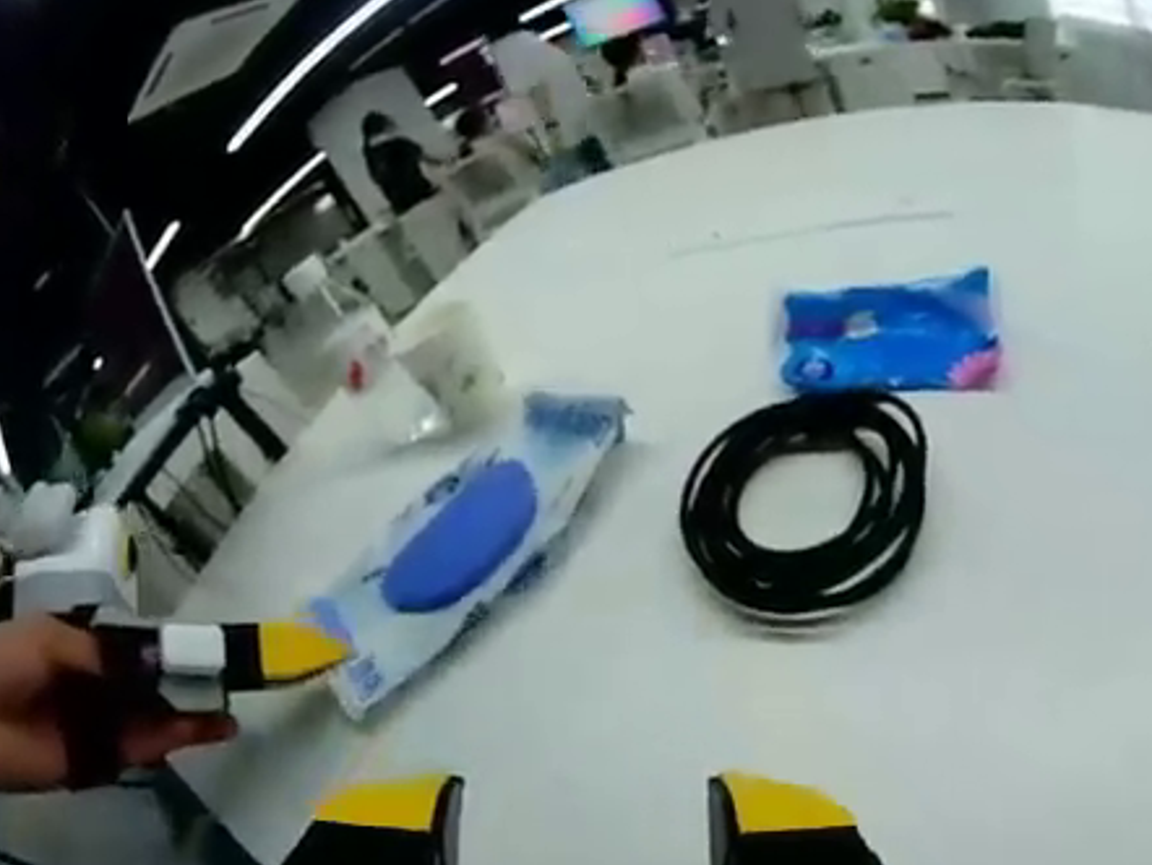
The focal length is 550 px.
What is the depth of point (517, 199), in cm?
265.5
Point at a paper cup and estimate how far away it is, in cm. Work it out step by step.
Position in the image: (449, 360)
Edge pixels: (425, 393), (486, 344)
Apparent size = √((486 - 425)² + (393 - 344)²) = 78 px
Actual size ≈ 5.7 cm
Distance from the camera = focal length × actual size / apparent size = 550 × 5.7 / 78 = 40.2 cm
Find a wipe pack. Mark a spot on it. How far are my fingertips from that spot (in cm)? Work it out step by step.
Where the fingertips would meet: pixel (616, 741), depth ≈ 12.8 cm
Wipe pack: pixel (478, 538), depth ≈ 29.7 cm
Forward = object depth - fingertip depth = 29.7 - 12.8 = 16.9 cm
Right of the fingertips ≈ -6.2 cm
Down from the fingertips ≈ -4.4 cm
Distance = √(forward² + right² + down²) = √(16.9² + (-6.2)² + (-4.4)²) = 18.5 cm
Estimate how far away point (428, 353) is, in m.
0.369
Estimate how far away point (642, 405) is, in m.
0.334
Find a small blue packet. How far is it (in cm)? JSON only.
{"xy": [923, 334], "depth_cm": 24.8}
